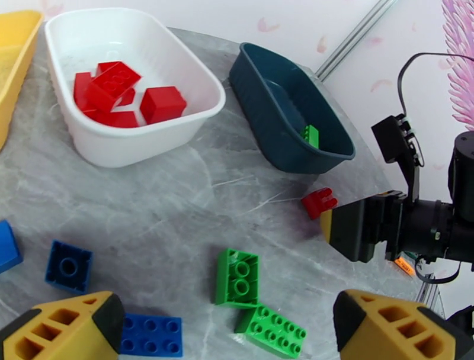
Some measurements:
Input: In this image, should the gripper shift left or right to widen the gap between itself and the green brick @ (263,327)?
Output: left
Input: To get the green brick @ (263,327) onto the green lego @ (237,266), is the required image direction down or up?
Output: up
